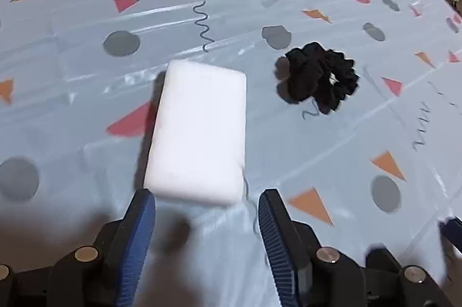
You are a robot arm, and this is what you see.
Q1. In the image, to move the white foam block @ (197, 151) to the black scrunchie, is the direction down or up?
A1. up

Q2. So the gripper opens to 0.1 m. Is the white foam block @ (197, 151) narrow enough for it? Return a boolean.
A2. true

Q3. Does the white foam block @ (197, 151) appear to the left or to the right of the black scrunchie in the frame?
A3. left

